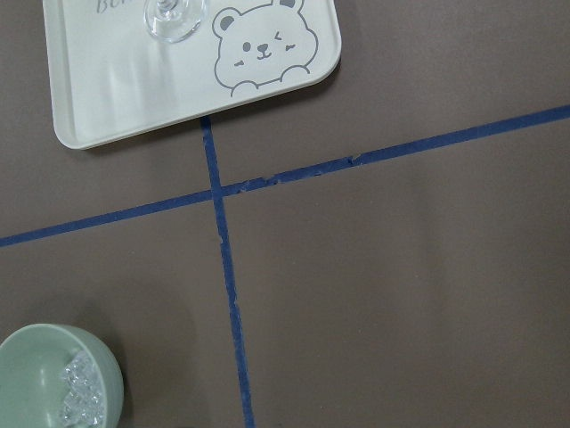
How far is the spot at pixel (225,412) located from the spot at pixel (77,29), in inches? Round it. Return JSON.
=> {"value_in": 17}
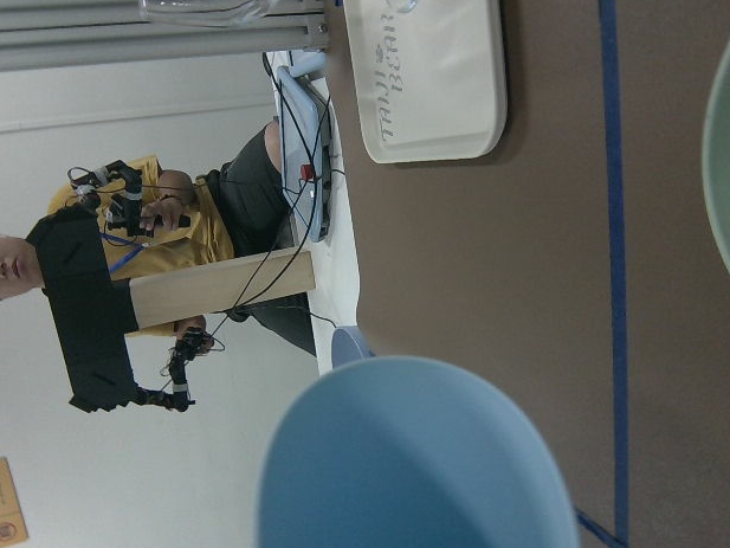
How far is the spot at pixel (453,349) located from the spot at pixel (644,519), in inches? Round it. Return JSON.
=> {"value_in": 8}
